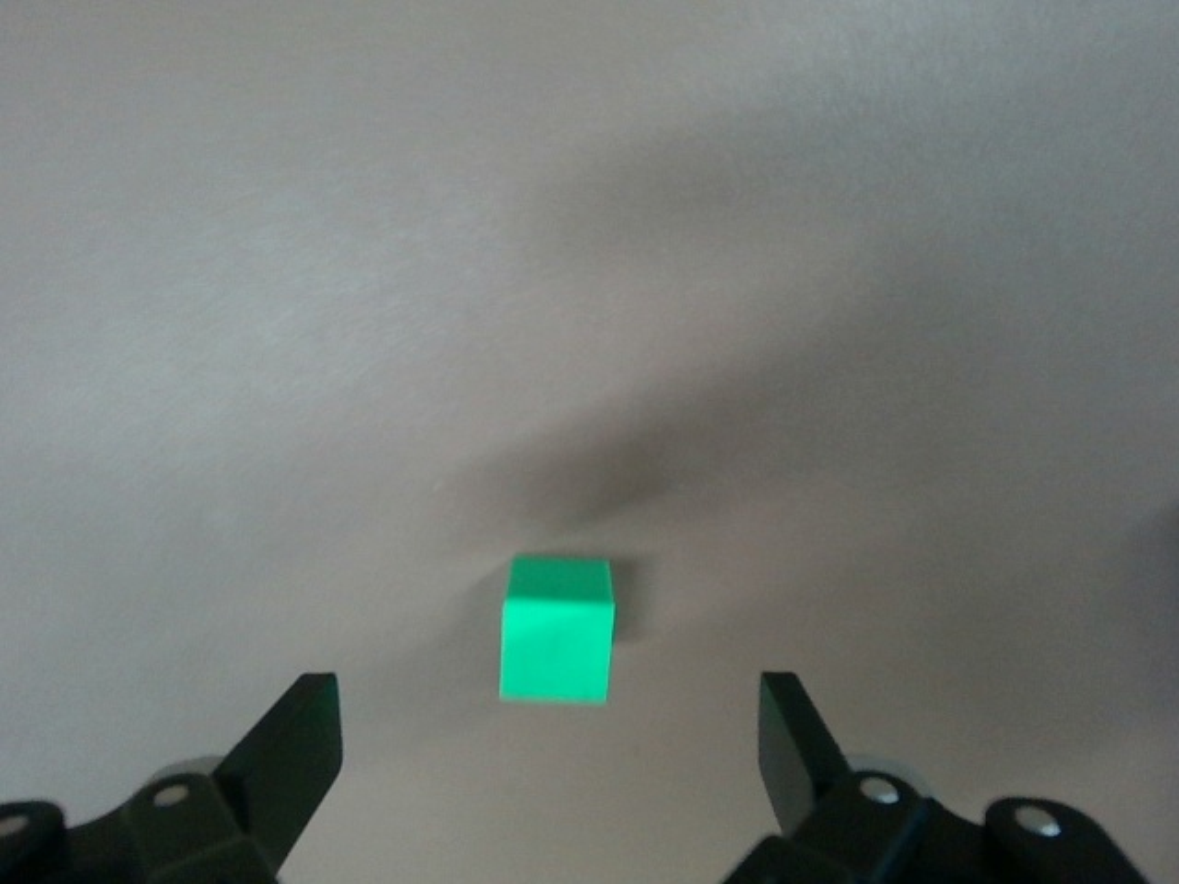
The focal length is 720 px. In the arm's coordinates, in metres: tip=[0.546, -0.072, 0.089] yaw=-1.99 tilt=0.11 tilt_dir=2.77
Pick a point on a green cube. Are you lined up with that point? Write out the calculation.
Green cube: at (559, 606)
Going straight down, the gripper lands at: (561, 604)
Error right in the image: about -0.001 m
Error up in the image: about 0.000 m
Image right, in the arm's axes = (cos(yaw), sin(yaw)) = (cos(-1.99), sin(-1.99)) = (-0.407, -0.913)
Image up, in the arm's axes = (-sin(yaw), cos(yaw)) = (0.913, -0.407)
Move = error right * image right + error up * image up = -0.001 * (-0.407, -0.913) + 0.000 * (0.913, -0.407) = (0.000, 0.001) m
Goal = tip + move = (0.546, -0.072) + (0.000, 0.001) = (0.546, -0.071) m
Length of the move = sqrt(0.000^2 + 0.001^2) = 0.001 m
Lined up (within 0.02 m)? 0.001 < 0.02, so yes
